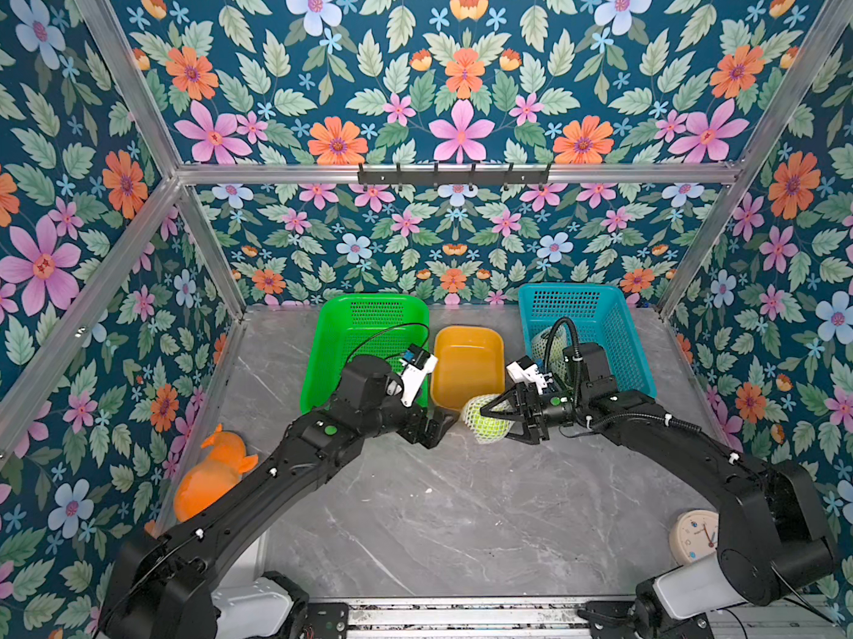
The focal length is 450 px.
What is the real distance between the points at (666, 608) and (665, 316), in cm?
84.7
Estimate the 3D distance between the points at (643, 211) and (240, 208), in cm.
93.0
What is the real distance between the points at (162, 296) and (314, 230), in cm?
36.3
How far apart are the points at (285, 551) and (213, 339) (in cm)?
59.0
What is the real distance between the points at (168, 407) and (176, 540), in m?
0.630
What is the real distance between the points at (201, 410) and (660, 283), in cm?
122.6
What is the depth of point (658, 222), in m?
1.061
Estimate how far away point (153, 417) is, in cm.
91.2
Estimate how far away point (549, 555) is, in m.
0.828
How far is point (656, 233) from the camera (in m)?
1.089
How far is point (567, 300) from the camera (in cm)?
115.8
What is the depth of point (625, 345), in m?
1.045
